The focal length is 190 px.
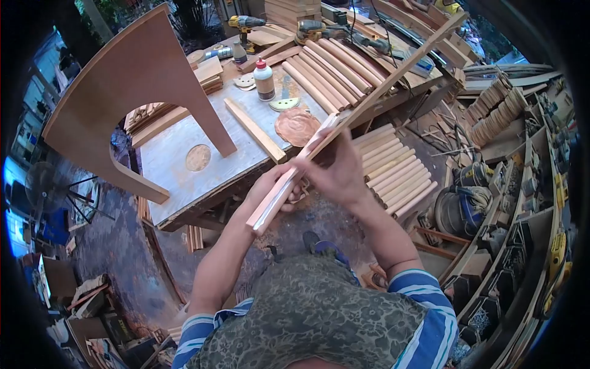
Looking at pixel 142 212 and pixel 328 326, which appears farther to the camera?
pixel 142 212

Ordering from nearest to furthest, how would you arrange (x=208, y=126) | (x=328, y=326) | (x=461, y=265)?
1. (x=328, y=326)
2. (x=208, y=126)
3. (x=461, y=265)

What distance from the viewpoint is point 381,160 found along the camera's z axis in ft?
3.088

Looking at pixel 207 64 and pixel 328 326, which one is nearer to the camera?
pixel 328 326

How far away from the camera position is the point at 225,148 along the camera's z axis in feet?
1.968

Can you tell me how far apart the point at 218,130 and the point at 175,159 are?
29.5cm

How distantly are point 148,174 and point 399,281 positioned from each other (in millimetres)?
916

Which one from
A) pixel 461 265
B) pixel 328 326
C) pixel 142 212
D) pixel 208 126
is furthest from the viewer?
pixel 142 212

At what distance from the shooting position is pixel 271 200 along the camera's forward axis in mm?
324

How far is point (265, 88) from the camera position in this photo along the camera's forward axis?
2.107 ft

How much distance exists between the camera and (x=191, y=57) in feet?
2.322

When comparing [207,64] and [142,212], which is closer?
[207,64]

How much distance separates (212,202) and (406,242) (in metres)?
0.627

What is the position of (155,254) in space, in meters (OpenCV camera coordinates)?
(-1.380, 0.720, 1.385)

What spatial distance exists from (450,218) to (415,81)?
104.3 centimetres

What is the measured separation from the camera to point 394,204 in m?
0.884

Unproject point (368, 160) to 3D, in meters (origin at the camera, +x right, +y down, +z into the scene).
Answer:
(0.383, -0.106, 0.931)

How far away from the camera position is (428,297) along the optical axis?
184 mm

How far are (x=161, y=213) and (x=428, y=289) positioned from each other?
0.796m

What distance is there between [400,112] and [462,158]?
3.449 feet

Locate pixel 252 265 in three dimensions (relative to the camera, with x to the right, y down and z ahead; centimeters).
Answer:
(-32.6, 65.2, 134.4)

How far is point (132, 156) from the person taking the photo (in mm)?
1787

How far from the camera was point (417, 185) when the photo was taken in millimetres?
911
